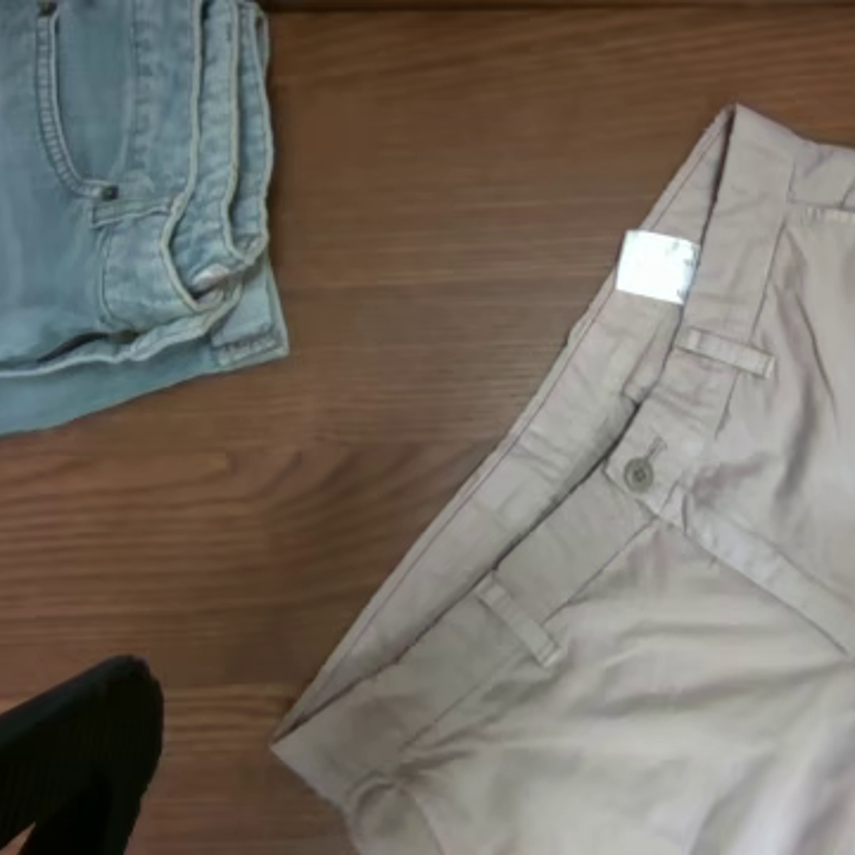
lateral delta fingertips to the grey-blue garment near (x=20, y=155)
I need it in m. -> Maybe 0.262 m to the left.
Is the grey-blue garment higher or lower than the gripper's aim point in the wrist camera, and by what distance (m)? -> Move 0.027 m up.
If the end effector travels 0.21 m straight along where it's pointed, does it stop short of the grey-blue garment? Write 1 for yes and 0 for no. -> 1
